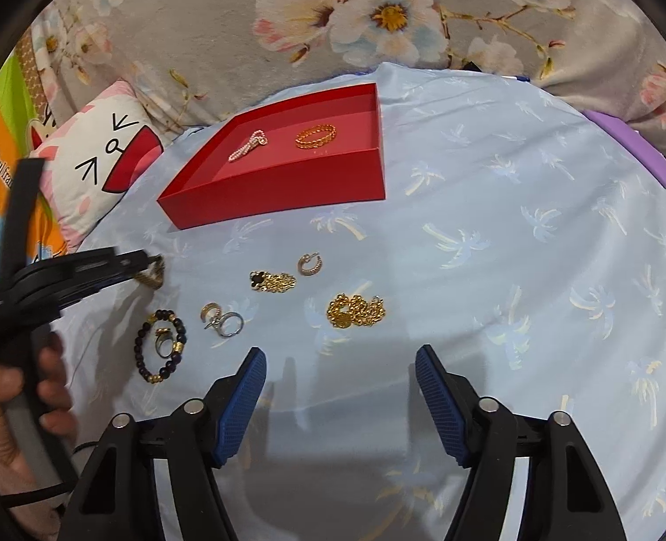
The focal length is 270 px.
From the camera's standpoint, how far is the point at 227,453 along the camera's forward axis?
0.210 ft

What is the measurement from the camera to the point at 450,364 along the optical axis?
126mm

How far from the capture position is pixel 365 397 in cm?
12.7

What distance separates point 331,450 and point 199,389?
95 mm

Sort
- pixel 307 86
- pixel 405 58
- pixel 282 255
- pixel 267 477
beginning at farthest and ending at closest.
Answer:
1. pixel 307 86
2. pixel 405 58
3. pixel 282 255
4. pixel 267 477

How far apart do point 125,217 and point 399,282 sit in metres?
0.49

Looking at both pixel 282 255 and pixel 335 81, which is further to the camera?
pixel 335 81

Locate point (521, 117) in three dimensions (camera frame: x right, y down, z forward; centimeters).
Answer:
(27.4, -23.2, 28.2)

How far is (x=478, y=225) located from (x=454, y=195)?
1.59 inches

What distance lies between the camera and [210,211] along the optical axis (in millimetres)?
256

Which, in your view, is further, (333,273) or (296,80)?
(296,80)

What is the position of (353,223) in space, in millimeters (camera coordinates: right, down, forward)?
(16, -38, 216)

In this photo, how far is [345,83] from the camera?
42.2 cm

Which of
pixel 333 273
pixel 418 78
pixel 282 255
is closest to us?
pixel 333 273

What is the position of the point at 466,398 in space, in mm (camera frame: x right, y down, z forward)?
(43, 42, 74)

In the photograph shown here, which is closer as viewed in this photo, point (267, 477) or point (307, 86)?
point (267, 477)

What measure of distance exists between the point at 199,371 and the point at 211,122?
2.114ft

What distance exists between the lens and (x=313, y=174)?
212 millimetres

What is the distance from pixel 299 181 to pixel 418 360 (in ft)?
0.56

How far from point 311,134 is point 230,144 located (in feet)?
0.45

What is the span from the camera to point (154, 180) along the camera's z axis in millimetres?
445

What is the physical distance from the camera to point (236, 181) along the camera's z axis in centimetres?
22.4

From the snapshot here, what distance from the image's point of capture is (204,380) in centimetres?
15.4
